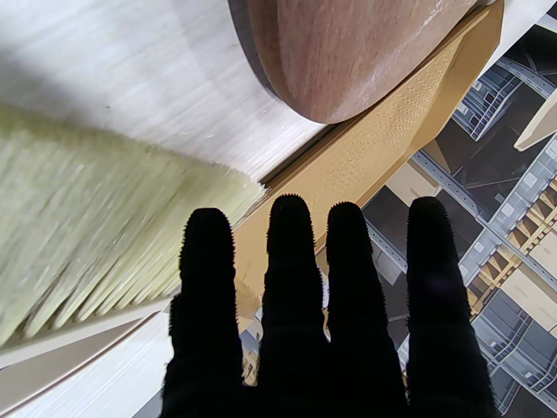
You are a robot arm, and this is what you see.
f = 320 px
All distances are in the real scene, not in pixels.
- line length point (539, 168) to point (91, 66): 75.8 cm
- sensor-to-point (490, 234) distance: 60.1 cm
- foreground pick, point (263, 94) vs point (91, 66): Point (91, 66)
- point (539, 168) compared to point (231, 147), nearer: Point (231, 147)
